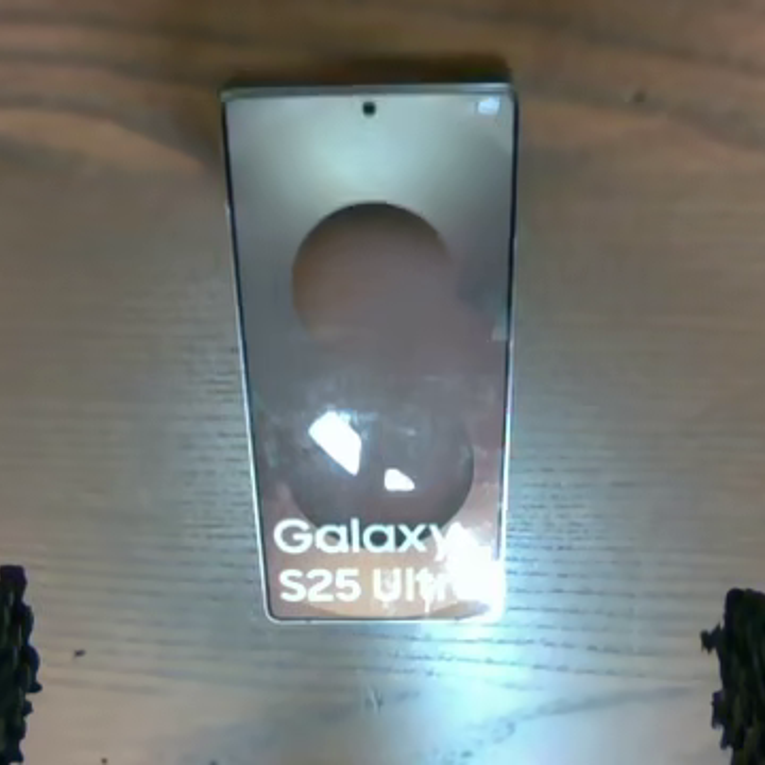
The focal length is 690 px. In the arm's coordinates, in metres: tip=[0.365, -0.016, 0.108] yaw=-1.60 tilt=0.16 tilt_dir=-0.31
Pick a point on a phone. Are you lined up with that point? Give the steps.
Phone: pixel (370, 351)
Where the gripper would land: (373, 385)
Offset right in the picture ≈ -0.001 m
Offset up in the picture ≈ 0.010 m
Picture right, in the arm's axes = (cos(yaw), sin(yaw)) = (cos(-1.60), sin(-1.60)) = (-0.029, -1.000)
Picture up, in the arm's axes = (-sin(yaw), cos(yaw)) = (1.000, -0.029)
Move = offset right · picture right + offset up · picture up = -0.001 · (-0.029, -1.000) + 0.010 · (1.000, -0.029) = (0.010, 0.001) m
Target = tip + move = (0.365, -0.016) + (0.010, 0.001) = (0.375, -0.015) m
Length of the move = √(0.010² + 0.001²) = 0.010 m
Lined up (within 0.02 m)? 0.010 < 0.02, so yes
